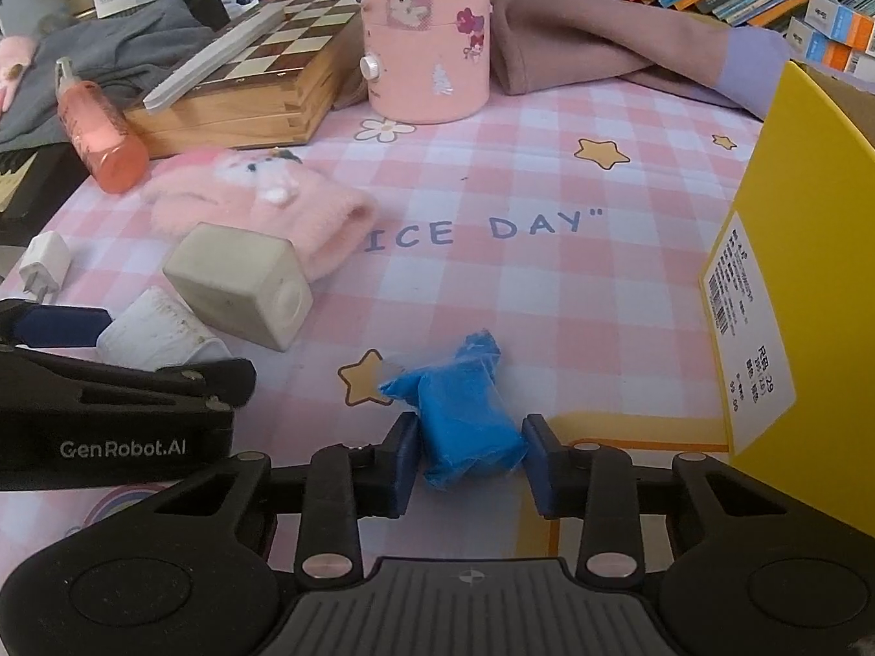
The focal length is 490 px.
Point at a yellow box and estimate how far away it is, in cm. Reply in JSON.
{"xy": [873, 331], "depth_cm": 8.5}
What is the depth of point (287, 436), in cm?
16.3
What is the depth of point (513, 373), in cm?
18.1
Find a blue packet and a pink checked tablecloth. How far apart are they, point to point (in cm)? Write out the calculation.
Blue packet: pixel (465, 419), depth ≈ 12.7 cm
Pink checked tablecloth: pixel (549, 280), depth ≈ 21.1 cm
Offset in the image plane ≈ 5.6 cm
Depth offset = 21.1 − 12.7 = 8.4 cm
Total distance = √(offset in the image plane² + depth offset²) = √(5.6² + 8.4²) = 10.1 cm
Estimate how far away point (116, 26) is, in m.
0.343
